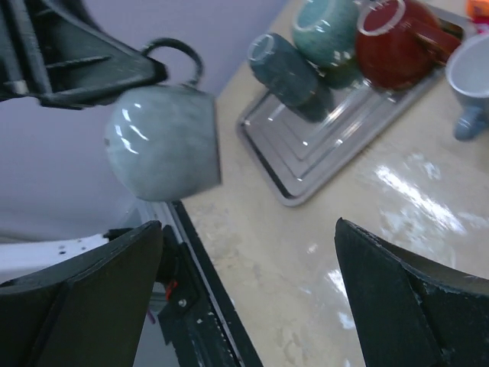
Suppose the robot wants the red mug at <401, 42> to leave its view as fast as possible. Should it rotate the camera right or left?
Answer: left
Would cropping away the right half of this picture keep the speckled grey mug at <160, 131> in view?
Answer: yes
A laser rangefinder at the camera fires one pulse that strikes both the blue-grey mug at <467, 65> and the dark grey mug at <279, 66>. Does the reflection off the blue-grey mug at <467, 65> come back later?
Answer: no
In a depth map from this camera where larger values mean farther, would the speckled grey mug at <160, 131> have a smaller value than the dark grey mug at <279, 66>?
Answer: yes
If motion from the red mug at <401, 42>'s position to the speckled grey mug at <160, 131>'s position continued one more equal step, would it end up to the right or left of the speckled grey mug at <160, 131>?
Answer: left
Using top-left origin pixel coordinates, which of the speckled grey mug at <160, 131> or the red mug at <401, 42> has the maximum vertical coordinate?
Answer: the speckled grey mug
